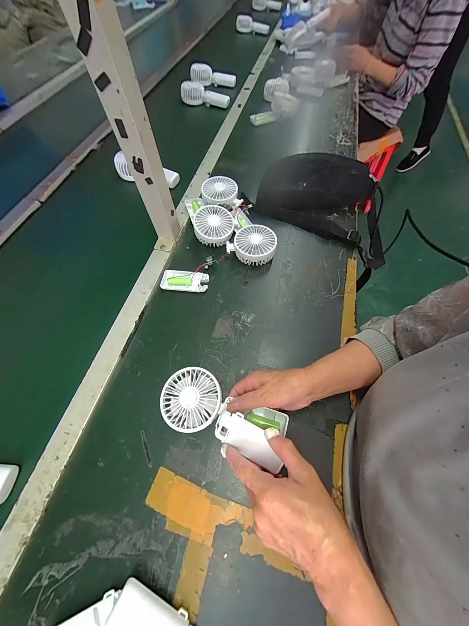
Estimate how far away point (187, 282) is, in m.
0.442
